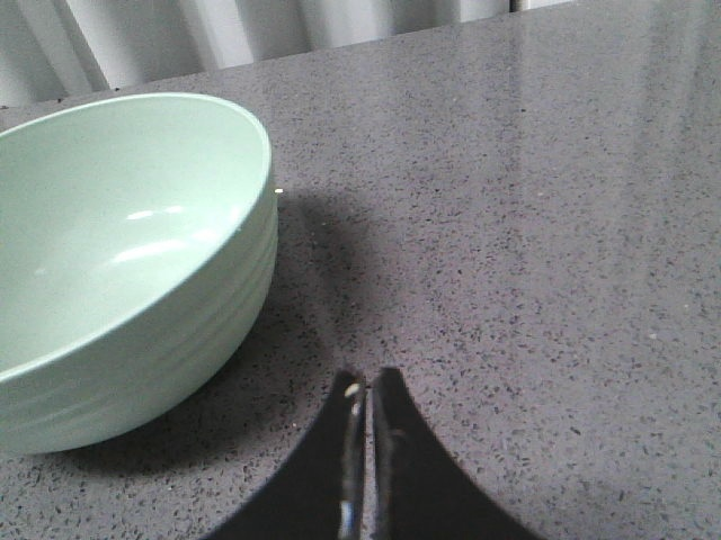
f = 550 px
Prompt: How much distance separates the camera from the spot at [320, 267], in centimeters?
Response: 32.3

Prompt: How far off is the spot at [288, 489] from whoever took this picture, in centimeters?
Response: 7.0

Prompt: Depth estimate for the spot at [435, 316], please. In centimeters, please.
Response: 28.1

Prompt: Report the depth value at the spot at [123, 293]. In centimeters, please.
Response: 31.2

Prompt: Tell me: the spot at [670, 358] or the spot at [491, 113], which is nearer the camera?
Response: spot at [670, 358]

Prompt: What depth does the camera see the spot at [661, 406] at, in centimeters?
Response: 22.6

